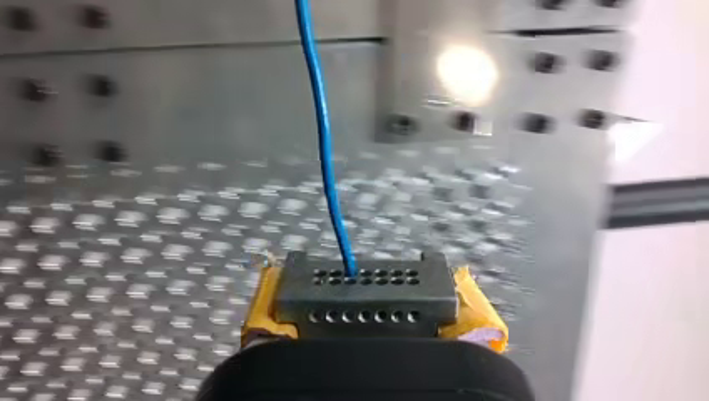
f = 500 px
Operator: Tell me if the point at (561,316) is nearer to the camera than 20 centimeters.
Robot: no
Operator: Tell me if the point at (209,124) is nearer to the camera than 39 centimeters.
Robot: yes
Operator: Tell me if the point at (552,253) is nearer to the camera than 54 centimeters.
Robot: yes
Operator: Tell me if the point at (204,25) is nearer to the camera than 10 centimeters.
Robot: no
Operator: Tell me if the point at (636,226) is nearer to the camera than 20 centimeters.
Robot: no
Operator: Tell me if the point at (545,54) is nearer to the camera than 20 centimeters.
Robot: no
